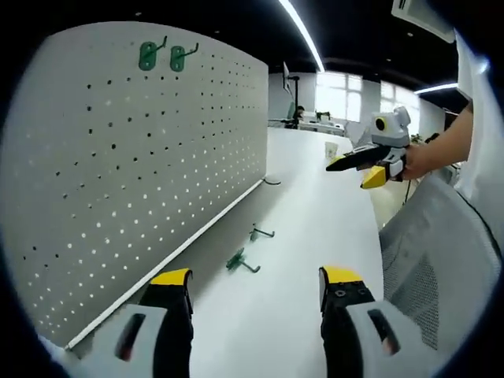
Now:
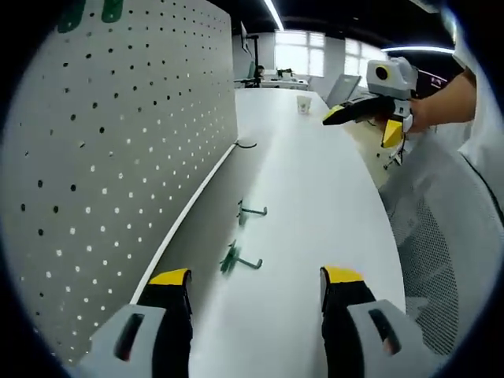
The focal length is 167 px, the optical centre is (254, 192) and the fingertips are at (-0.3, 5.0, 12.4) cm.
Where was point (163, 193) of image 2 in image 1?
[187, 210]
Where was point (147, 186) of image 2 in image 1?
[175, 203]
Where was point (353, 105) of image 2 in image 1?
[355, 154]
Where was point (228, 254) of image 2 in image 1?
[234, 256]
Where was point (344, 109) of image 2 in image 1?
[346, 157]
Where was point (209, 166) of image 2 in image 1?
[235, 195]
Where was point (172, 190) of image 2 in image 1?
[196, 211]
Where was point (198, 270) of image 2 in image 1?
[200, 274]
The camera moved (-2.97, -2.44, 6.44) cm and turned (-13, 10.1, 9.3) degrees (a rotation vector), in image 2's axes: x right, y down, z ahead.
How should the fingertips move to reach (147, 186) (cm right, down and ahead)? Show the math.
Match in image 1: (175, 203)
Lens distortion: too large to triangulate
Depth by eye ≈ 17.0 cm
Right of the camera ≈ -12.8 cm
Down from the camera ≈ -0.8 cm
From the fingertips = (right, down, depth) − fingertips = (-12.8, -0.8, 17.0) − (-0.3, 5.0, 12.4) = (-12.5, -5.8, 4.6) cm
Between the fingers? no
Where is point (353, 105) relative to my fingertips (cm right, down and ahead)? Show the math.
Match in image 1: (355, 154)
Lens distortion: too large to triangulate
Depth by eye ≈ 19.5 cm
Right of the camera ≈ 15.1 cm
Down from the camera ≈ -13.4 cm
From the fingertips = (right, down, depth) − fingertips = (15.1, -13.4, 19.5) − (-0.3, 5.0, 12.4) = (15.4, -18.4, 7.1) cm
Between the fingers? no
